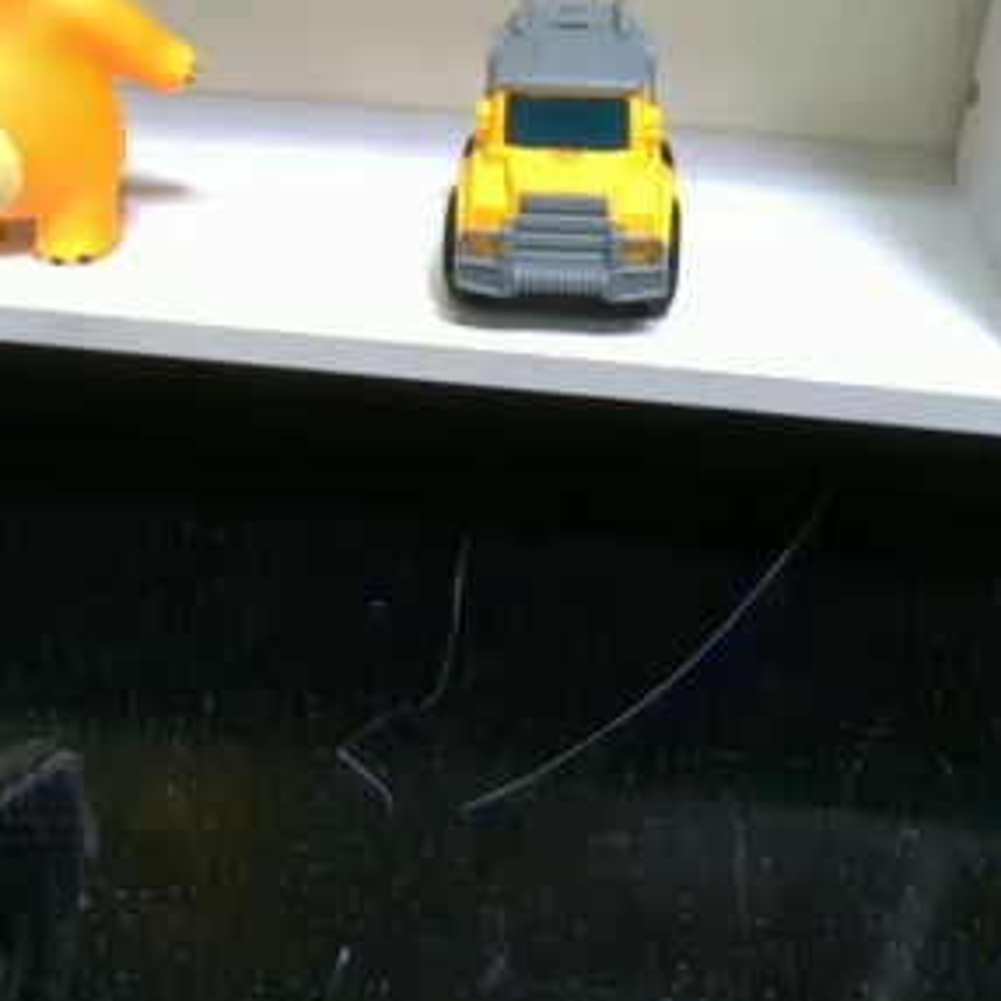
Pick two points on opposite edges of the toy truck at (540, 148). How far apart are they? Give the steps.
True size: about 5.3 cm
Edges: (467, 144), (669, 157)
Size in the image = sqrt((669 - 467)^2 + (157 - 144)^2) = 202 px
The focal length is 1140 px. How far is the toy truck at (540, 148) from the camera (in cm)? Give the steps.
Depth = focal length * true size / size in the image = 1140 * 5.3 / 202 = 29.9 cm
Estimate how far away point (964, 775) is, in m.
0.31
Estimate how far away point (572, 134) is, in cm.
29.0
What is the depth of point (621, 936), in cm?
26.2
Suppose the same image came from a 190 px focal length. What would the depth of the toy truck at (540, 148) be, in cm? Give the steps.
Depth = focal length * true size / size in the image = 190 * 5.3 / 202 = 5.0 cm
